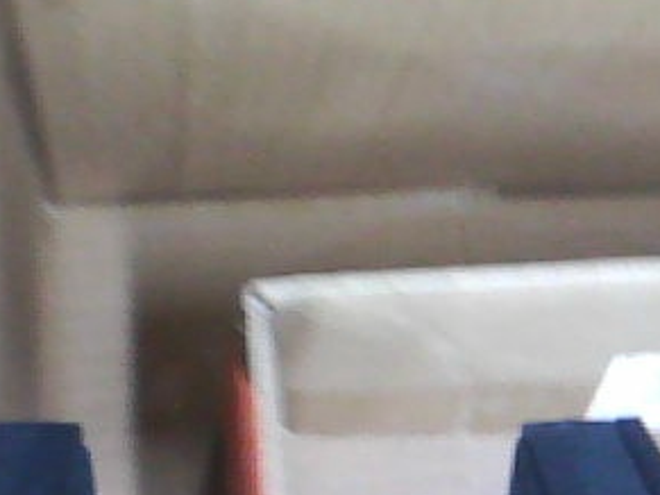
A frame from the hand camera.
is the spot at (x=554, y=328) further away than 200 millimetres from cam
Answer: Yes.
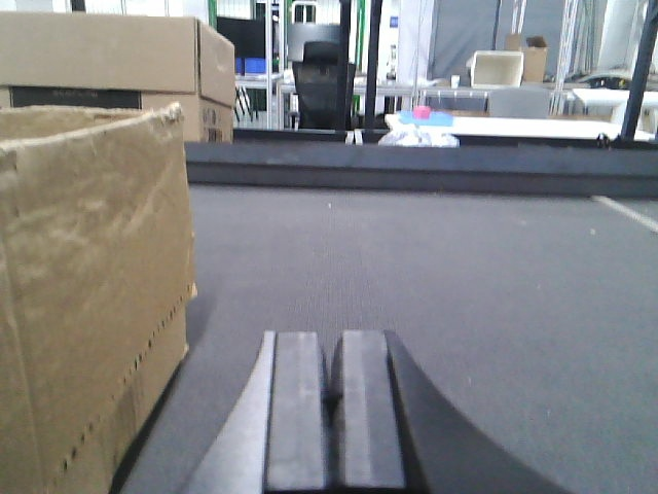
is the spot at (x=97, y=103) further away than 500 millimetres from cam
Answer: Yes.
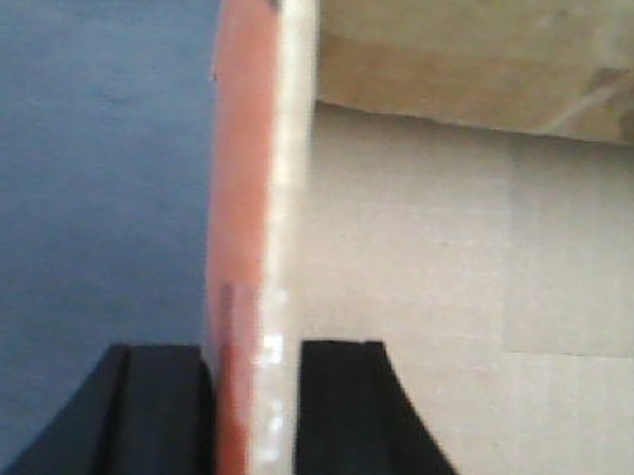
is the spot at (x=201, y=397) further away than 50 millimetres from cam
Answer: Yes.
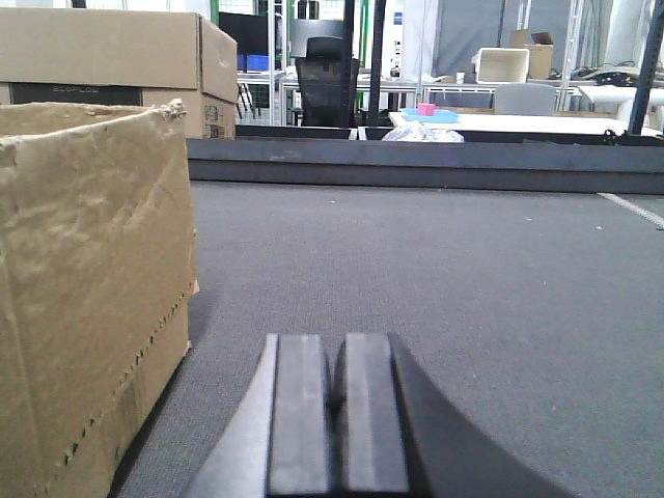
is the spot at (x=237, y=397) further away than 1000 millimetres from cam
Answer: No.
